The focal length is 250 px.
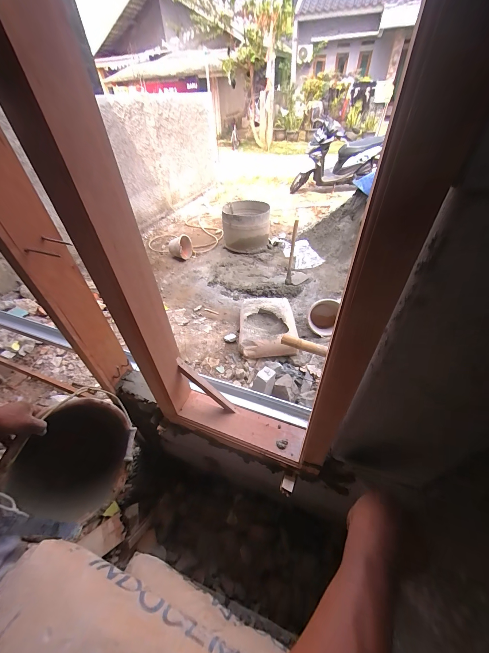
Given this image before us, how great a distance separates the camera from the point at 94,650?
0.331 m

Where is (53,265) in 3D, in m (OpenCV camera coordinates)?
(-0.437, -0.140, 0.574)

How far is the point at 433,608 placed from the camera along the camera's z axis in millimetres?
455

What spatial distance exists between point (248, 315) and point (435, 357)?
65.85 inches

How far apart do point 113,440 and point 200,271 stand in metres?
2.267

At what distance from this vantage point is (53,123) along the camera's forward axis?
308 millimetres

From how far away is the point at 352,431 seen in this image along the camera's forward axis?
0.524 m

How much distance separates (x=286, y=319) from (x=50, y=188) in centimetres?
167.6

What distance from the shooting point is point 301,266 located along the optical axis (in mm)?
2822

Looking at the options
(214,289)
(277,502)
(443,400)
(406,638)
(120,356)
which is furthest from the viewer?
(214,289)

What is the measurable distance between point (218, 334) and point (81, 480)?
135.1 cm

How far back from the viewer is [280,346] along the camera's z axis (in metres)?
1.689

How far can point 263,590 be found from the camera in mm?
859

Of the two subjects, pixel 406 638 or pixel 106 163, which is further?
pixel 406 638

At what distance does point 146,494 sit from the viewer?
108.3 centimetres

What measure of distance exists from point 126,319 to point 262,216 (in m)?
2.522

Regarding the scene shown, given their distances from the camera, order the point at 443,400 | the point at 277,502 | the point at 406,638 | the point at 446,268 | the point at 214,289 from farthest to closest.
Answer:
the point at 214,289
the point at 277,502
the point at 406,638
the point at 443,400
the point at 446,268

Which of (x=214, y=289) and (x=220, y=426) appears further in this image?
(x=214, y=289)

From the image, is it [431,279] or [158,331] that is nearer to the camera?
[431,279]

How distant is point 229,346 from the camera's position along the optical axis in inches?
72.59

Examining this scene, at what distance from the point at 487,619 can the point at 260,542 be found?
2.567ft

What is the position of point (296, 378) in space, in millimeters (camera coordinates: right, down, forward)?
(333, 329, 1596)

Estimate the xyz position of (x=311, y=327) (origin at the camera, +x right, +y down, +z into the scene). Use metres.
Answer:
(0.528, 0.011, 1.979)
